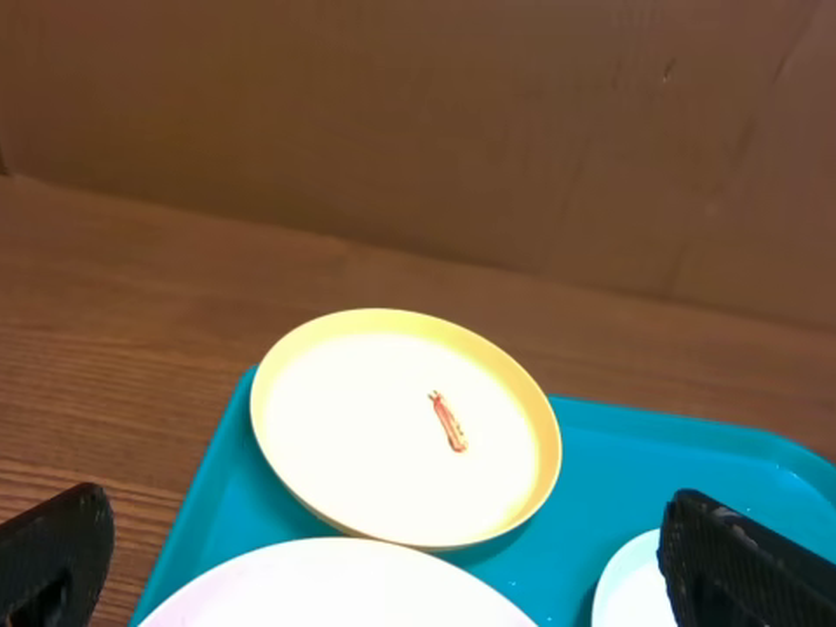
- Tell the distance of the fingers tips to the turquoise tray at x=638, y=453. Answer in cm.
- 33.7 cm.
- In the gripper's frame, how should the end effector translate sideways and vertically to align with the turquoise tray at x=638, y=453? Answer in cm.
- 17.0 cm right / 17.9 cm down.
